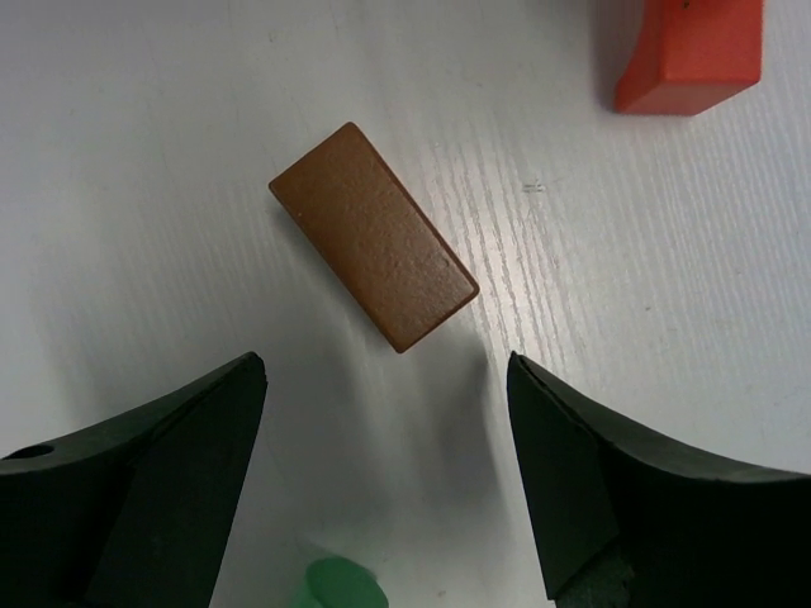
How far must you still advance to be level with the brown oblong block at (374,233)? 2.1 cm.
